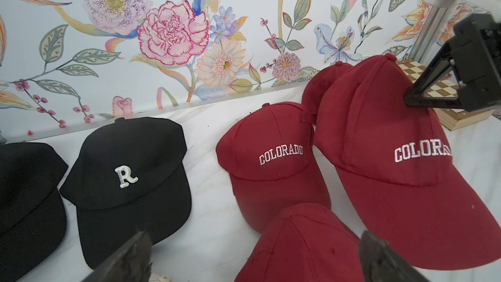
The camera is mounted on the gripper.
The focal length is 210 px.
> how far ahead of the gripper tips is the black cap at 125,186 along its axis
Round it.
19 cm.
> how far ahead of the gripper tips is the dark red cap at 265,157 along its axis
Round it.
23 cm.
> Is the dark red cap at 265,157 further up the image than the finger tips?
Yes.
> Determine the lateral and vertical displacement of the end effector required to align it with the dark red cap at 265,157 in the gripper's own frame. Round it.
Right by 2 cm and down by 11 cm.
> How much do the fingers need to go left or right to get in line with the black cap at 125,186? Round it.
Left by 20 cm.
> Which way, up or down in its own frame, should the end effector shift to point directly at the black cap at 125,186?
Down.
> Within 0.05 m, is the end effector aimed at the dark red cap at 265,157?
No.
